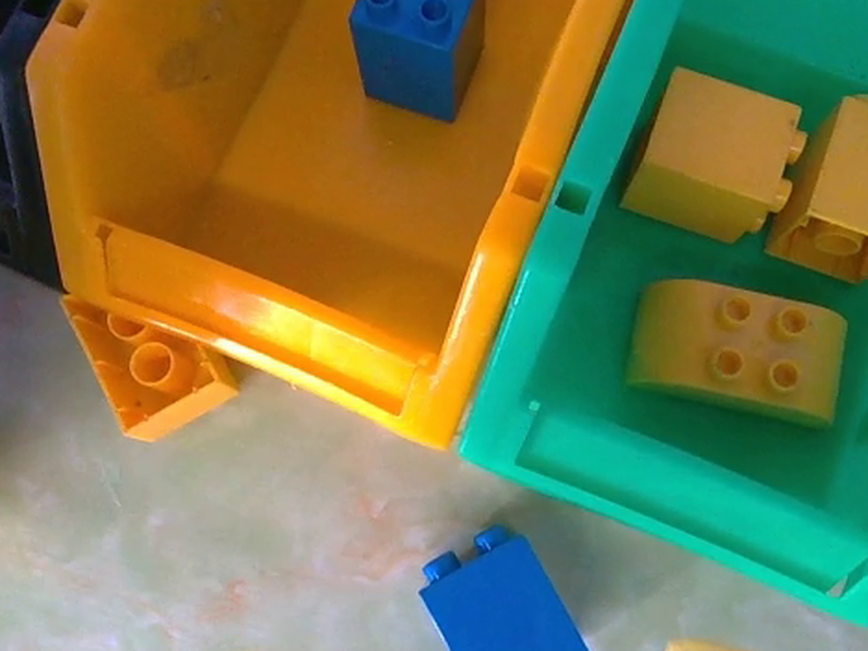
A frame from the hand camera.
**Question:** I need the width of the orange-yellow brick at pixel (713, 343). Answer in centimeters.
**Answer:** 3 centimeters or so.

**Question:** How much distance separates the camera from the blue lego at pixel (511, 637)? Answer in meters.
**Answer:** 0.19 meters from the camera.

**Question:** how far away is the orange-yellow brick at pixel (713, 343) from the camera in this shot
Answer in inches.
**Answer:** About 8 inches from the camera.

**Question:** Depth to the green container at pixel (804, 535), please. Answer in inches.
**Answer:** 7 inches or so.

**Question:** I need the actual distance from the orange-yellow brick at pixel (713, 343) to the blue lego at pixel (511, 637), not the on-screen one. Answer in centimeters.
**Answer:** approx 10 centimeters

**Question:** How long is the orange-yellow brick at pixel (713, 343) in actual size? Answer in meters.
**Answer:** I make the orange-yellow brick at pixel (713, 343) about 0.06 meters.

